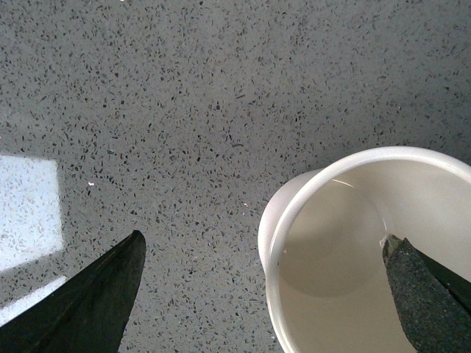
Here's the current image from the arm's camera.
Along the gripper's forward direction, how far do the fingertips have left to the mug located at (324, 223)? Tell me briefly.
I'd say 6.5 centimetres.

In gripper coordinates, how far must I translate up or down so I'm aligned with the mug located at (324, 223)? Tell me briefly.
Go 4.3 centimetres down.

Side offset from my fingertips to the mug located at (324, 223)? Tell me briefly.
4.6 centimetres right.

